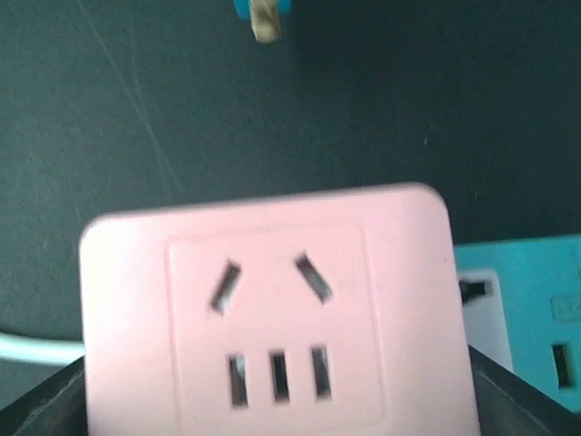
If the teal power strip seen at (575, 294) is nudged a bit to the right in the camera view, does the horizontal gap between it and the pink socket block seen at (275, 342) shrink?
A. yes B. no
B.
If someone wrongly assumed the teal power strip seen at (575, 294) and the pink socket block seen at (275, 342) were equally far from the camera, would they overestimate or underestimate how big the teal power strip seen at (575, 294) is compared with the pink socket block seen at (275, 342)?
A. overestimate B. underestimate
B.
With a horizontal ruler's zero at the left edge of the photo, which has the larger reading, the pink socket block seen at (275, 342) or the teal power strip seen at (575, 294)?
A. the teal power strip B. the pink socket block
A.
